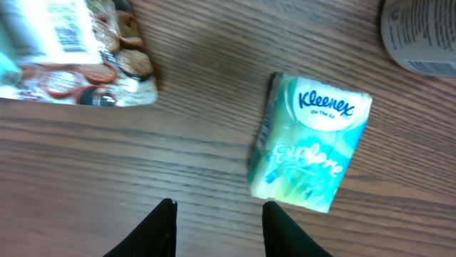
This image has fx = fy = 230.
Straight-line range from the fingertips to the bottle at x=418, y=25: 11.9 cm.
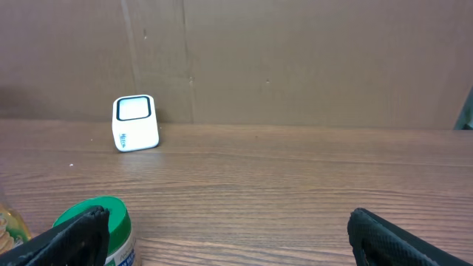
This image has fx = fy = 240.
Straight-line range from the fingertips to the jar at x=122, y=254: 19.3 cm.
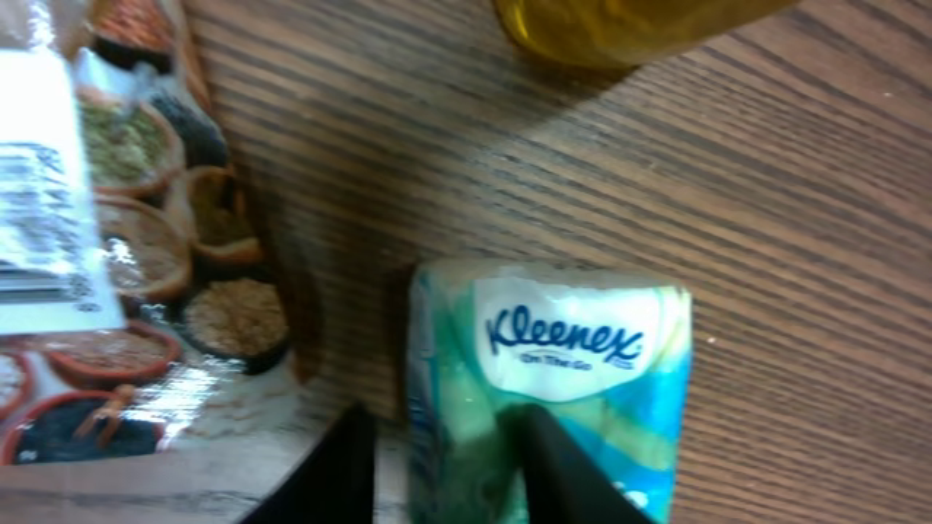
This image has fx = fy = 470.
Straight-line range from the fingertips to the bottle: 7.9 cm.
